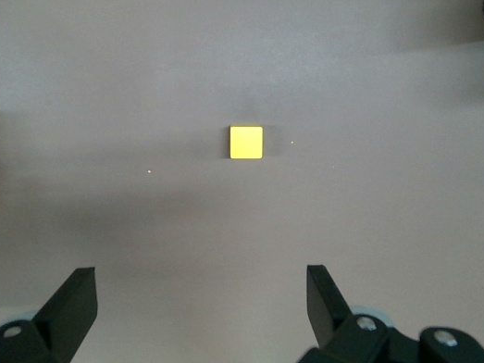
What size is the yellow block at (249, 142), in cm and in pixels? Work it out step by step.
True size ≈ 5.0 cm
Endpoints: (230, 142), (262, 142)
Size in pixels = 262 - 230 = 32 px
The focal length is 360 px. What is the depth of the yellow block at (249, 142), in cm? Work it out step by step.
Distance from the camera = focal length × true size / size in pixels = 360 × 5.0 / 32 = 56.2 cm
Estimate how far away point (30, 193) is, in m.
0.620
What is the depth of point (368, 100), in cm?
58.9
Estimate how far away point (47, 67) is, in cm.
58.9
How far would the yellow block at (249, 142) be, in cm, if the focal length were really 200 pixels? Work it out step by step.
Distance from the camera = focal length × true size / size in pixels = 200 × 5.0 / 32 = 31.2 cm
